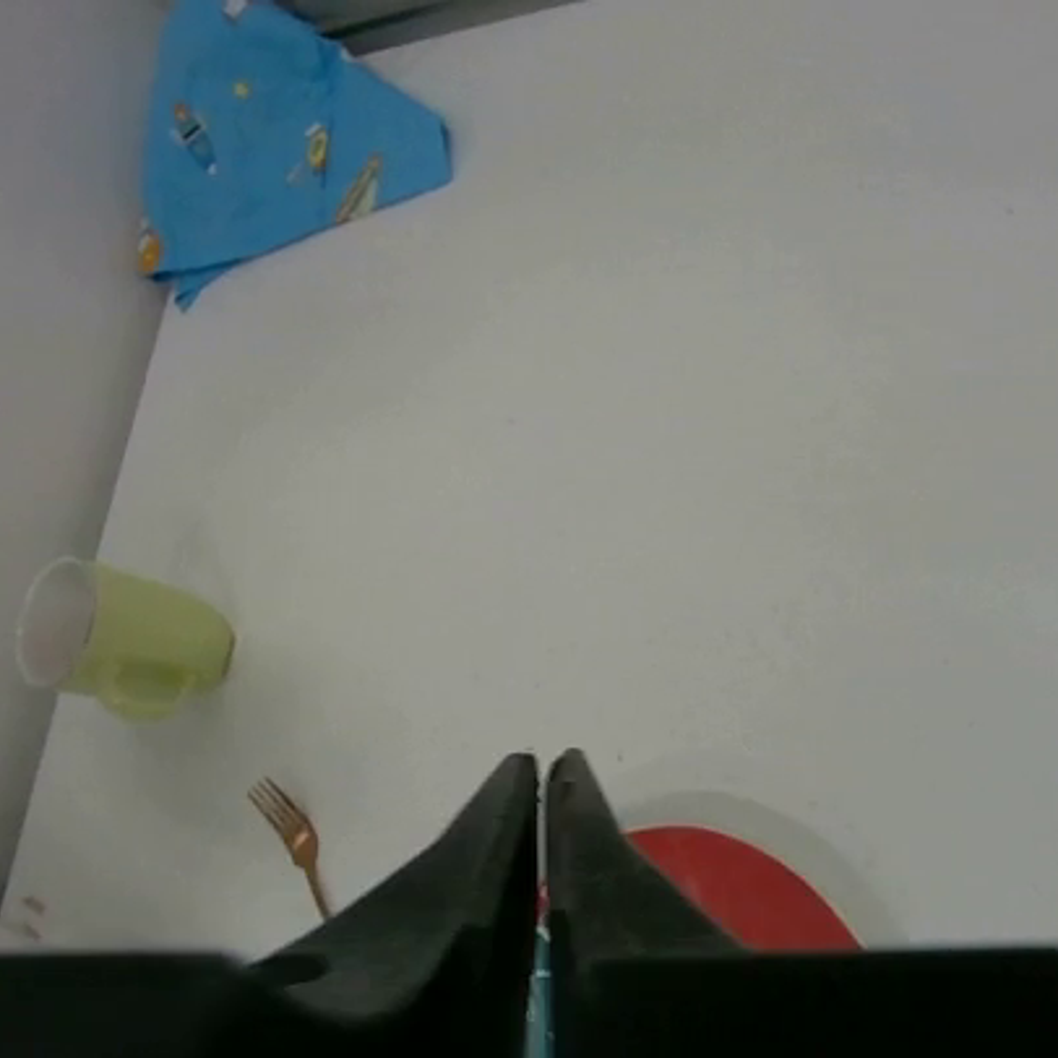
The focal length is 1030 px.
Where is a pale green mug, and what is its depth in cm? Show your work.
Location: (115, 637)
Edges: (25, 610), (222, 676)
Span in the image = √((222 − 25)² + (676 − 610)²) = 208 px
Physical span ≈ 12.5 cm
Depth = focal length × physical span ÷ span in the image = 1030 × 12.5 ÷ 208 = 61.9 cm
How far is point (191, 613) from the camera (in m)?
0.669
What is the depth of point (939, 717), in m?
0.427
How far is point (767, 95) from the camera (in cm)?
53.6
